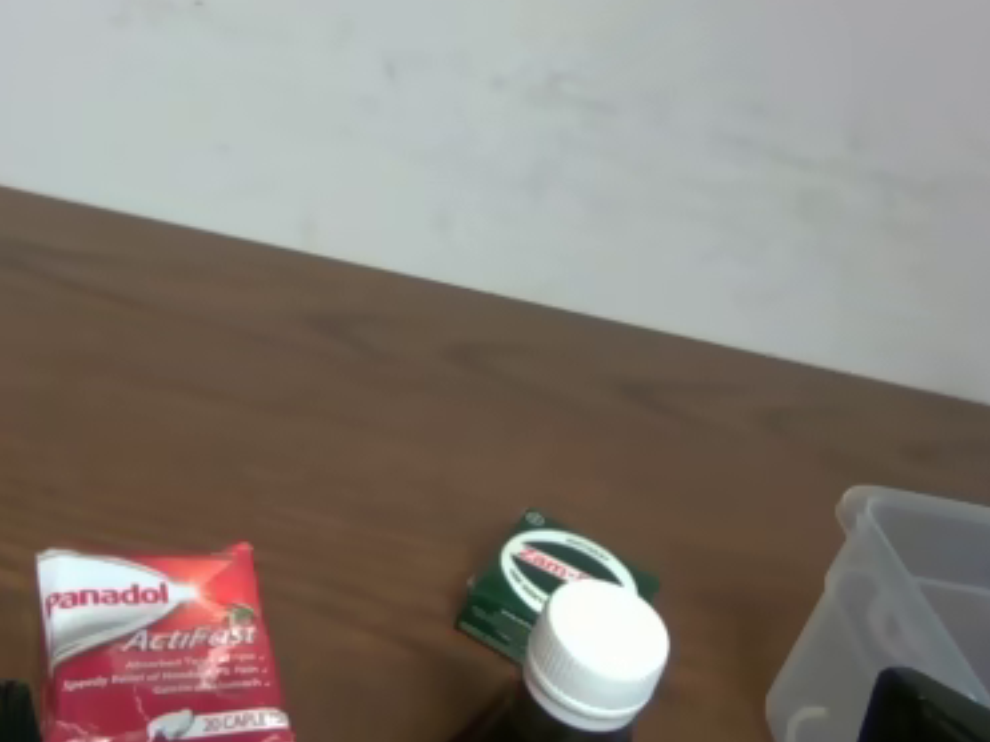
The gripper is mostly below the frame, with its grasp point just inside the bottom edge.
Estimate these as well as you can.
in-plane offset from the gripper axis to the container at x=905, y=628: 0.140 meters right, 0.096 meters down
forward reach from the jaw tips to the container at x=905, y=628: 0.130 meters
